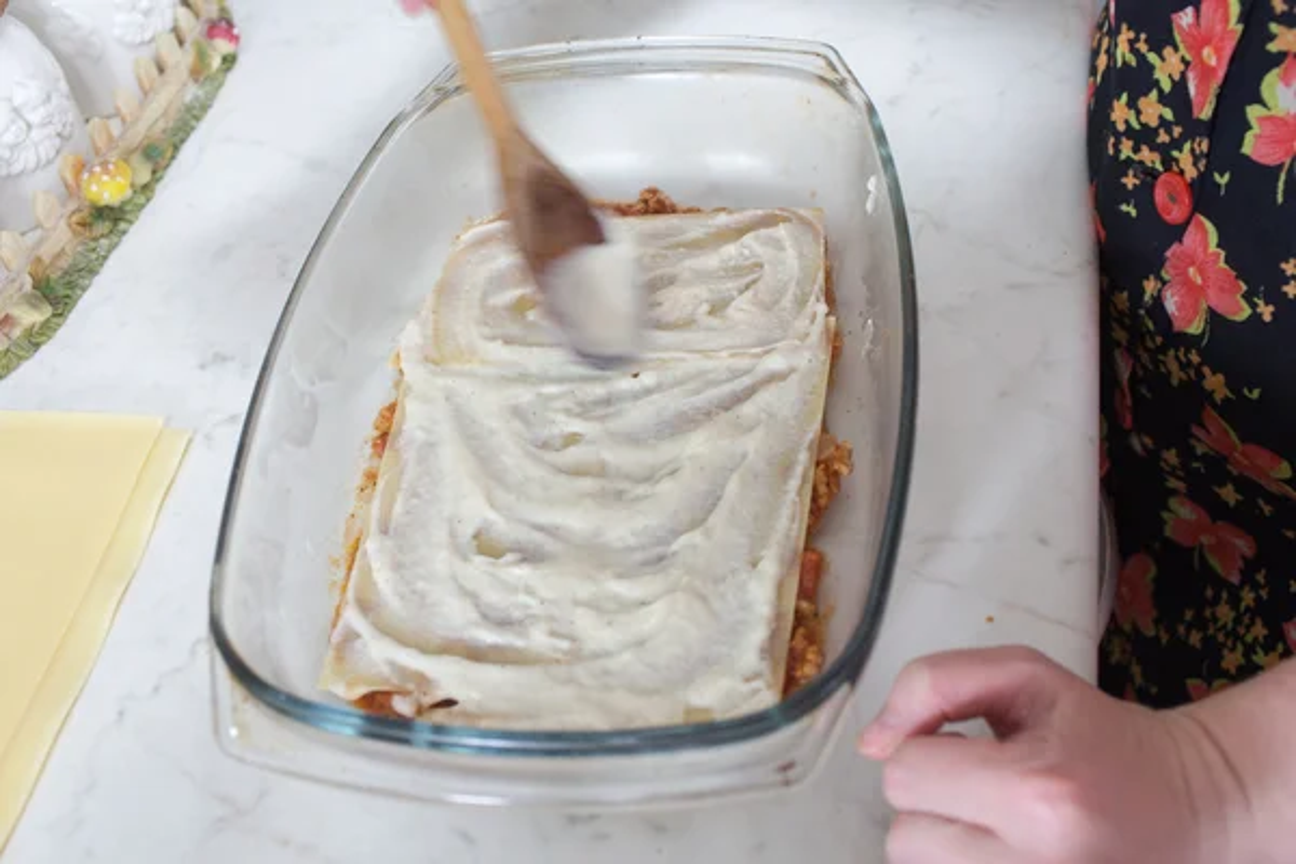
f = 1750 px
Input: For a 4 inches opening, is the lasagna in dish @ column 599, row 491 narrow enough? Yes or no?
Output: no
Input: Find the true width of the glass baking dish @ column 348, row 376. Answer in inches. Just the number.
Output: 9.4
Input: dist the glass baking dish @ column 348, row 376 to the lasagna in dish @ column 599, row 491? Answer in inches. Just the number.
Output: 4.7
